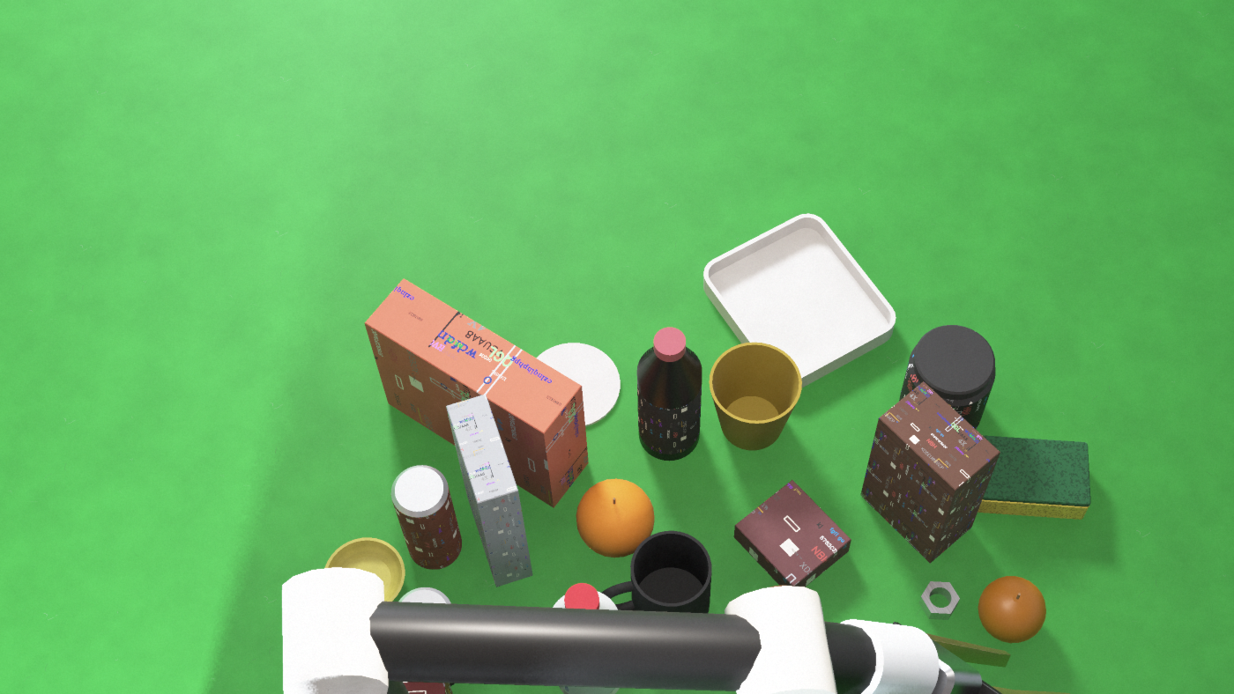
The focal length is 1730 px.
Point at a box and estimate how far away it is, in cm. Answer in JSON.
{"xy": [791, 537], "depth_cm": 167.5}
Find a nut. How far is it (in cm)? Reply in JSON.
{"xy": [940, 590], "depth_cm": 166.7}
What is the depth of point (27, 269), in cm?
188.5
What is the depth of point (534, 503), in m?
1.733
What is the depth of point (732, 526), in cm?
171.6
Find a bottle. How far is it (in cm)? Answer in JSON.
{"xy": [669, 396], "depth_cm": 163.6}
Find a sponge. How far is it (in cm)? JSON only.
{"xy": [1038, 478], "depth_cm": 169.3}
